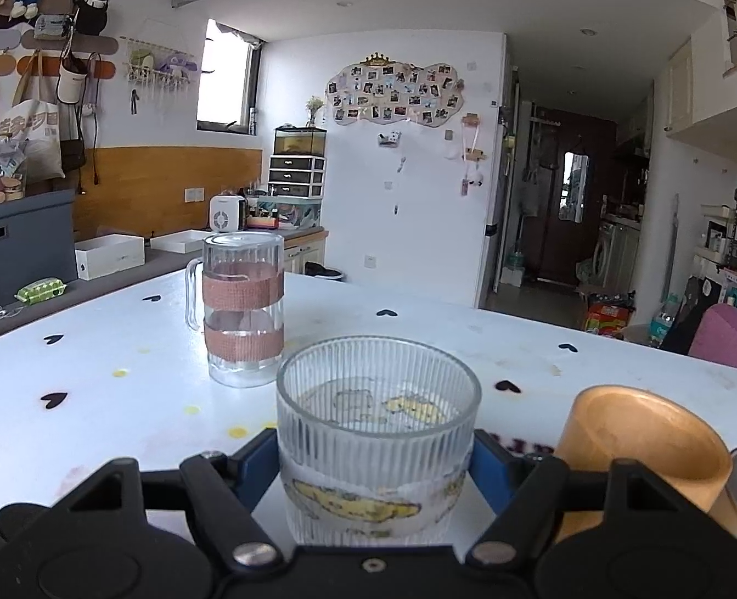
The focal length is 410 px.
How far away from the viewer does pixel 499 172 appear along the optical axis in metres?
2.28

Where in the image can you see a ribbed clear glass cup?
(377, 438)

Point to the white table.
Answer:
(95, 394)

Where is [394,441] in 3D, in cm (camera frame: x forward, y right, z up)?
(9.4, 0.6, -3.4)

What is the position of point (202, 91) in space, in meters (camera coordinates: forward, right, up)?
(2.144, -1.017, 1.297)

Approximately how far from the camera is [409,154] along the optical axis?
7.725 ft

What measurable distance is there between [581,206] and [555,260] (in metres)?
0.65

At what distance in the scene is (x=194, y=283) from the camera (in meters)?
0.36

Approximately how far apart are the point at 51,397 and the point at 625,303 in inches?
102.66

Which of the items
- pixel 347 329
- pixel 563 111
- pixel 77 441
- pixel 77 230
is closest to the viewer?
pixel 77 441

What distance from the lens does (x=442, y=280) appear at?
246.3 centimetres

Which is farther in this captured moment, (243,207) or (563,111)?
(563,111)

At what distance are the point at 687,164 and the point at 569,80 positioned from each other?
4.284ft

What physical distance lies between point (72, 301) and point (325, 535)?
4.453ft

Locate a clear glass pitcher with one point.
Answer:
(243, 312)

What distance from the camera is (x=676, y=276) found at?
1.77 m

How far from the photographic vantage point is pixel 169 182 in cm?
203.3

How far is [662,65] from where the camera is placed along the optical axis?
1618mm

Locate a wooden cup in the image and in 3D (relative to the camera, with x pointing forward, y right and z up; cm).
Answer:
[643, 449], at (12.7, 10.9, -5.7)

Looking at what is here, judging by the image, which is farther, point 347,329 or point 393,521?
point 347,329

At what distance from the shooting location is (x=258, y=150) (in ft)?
8.79
